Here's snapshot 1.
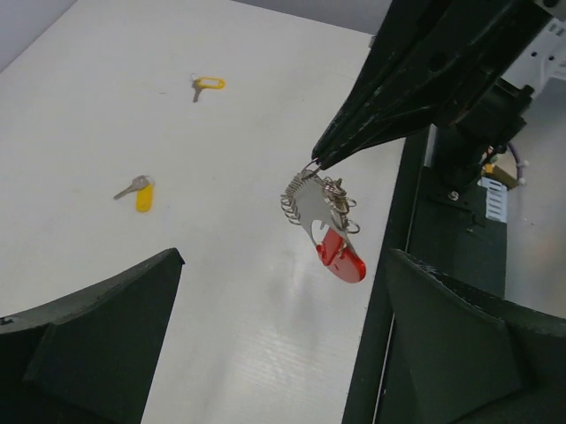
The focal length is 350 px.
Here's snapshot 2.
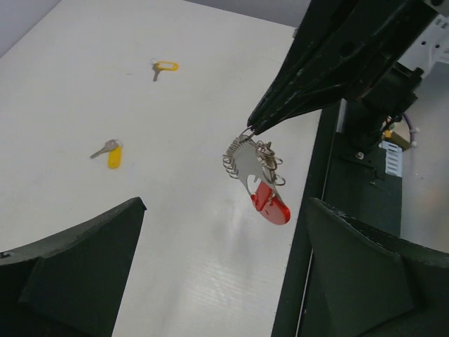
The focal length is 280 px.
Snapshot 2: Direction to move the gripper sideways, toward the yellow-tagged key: left.
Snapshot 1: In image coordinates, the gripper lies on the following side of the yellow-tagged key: right.
